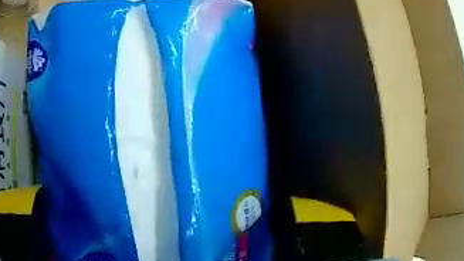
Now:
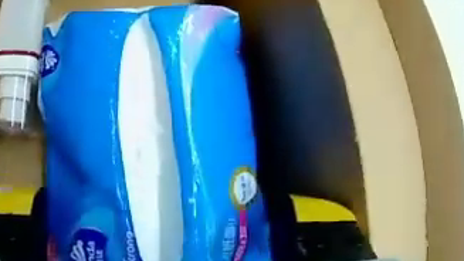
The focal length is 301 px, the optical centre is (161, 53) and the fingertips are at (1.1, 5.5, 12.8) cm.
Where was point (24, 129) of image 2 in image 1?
[26, 0]
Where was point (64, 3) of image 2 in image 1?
out of view
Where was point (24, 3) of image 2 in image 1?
out of view
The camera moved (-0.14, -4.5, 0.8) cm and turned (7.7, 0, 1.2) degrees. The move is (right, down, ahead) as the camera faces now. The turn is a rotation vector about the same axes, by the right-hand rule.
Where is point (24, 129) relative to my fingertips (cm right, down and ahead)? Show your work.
Match in image 1: (26, 0)
Lens distortion: too large to triangulate
Depth ≈ 13.9 cm
Right of the camera ≈ -7.0 cm
Down from the camera ≈ 3.9 cm
Offset = (right, down, depth) - fingertips = (-7.0, 3.9, 13.9) - (1.1, 5.5, 12.8) = (-8.1, -1.6, 1.1) cm
Between the fingers? no
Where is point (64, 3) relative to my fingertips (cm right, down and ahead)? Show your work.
Match in image 1: out of view, so can't triangulate
Depth ≈ 18.8 cm
Right of the camera ≈ -6.4 cm
Down from the camera ≈ -3.3 cm
Offset = (right, down, depth) - fingertips = (-6.4, -3.3, 18.8) - (1.1, 5.5, 12.8) = (-7.5, -8.8, 6.0) cm
Between the fingers? no
